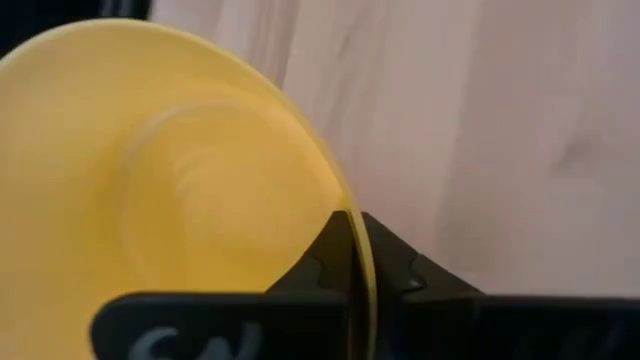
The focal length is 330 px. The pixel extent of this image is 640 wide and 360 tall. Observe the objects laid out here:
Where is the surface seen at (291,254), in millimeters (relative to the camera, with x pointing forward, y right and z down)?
(131, -11, 29)

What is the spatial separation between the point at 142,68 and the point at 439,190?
4.78 inches

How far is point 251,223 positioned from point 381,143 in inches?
2.56

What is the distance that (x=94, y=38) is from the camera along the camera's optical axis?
0.334 feet

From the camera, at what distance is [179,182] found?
0.449ft

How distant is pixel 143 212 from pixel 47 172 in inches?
1.45

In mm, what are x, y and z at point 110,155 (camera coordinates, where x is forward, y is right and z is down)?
(134, -85, -11)

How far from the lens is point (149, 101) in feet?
0.409

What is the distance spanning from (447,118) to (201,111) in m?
0.101

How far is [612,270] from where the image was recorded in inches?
4.91

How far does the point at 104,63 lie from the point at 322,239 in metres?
0.094

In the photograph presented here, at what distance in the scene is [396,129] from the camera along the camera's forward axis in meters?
0.144

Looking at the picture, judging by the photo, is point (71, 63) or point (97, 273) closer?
point (71, 63)

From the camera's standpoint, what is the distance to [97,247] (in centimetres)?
13.8

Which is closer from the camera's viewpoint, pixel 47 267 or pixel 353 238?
pixel 353 238

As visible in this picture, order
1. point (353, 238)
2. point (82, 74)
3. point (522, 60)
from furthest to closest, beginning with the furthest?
point (522, 60)
point (82, 74)
point (353, 238)

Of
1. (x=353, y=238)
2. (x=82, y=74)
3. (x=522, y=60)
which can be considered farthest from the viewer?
(x=522, y=60)

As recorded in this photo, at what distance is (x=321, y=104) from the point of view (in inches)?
5.96

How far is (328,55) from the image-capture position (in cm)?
15.3

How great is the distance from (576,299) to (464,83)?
0.404 ft

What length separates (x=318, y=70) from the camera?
15.3 cm

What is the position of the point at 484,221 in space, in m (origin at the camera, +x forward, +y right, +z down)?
(0.134, 0.067, 0.016)

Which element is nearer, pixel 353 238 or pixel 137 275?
pixel 353 238
